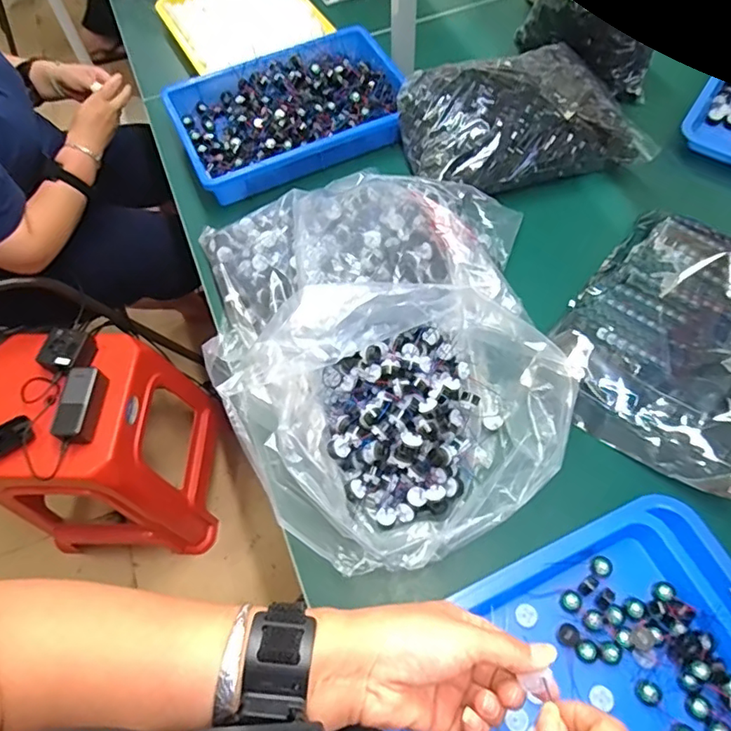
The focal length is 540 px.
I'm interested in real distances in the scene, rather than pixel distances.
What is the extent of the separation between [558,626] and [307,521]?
0.908 ft

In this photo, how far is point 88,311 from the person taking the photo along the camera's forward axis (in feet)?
3.69

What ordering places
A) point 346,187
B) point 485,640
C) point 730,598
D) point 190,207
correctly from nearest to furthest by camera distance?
point 485,640 → point 730,598 → point 346,187 → point 190,207

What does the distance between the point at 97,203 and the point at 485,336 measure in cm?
83.0

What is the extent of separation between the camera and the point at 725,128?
0.87m

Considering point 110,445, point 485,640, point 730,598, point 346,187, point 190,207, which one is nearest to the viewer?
point 485,640

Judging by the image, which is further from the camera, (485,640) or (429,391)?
(429,391)

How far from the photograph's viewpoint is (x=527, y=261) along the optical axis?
918 millimetres

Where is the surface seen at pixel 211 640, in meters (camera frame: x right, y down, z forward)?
(-0.083, 0.147, 0.289)

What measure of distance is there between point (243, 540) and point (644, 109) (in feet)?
4.02

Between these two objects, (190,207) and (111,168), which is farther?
(111,168)

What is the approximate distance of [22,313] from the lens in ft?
3.96

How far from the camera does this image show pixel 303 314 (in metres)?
0.54

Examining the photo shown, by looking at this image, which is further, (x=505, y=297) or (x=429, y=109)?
(x=429, y=109)

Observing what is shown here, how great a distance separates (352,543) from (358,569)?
2.9cm

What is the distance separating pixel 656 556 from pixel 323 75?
2.758 feet

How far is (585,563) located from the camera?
0.57m

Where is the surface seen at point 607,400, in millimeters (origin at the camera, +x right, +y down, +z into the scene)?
(297, 43, 659)

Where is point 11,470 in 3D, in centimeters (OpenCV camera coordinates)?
(-61.8, 18.3, 94.1)

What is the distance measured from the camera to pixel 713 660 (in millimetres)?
510

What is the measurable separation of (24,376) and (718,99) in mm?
1304

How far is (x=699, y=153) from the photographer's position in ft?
2.77

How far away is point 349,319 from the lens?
528mm
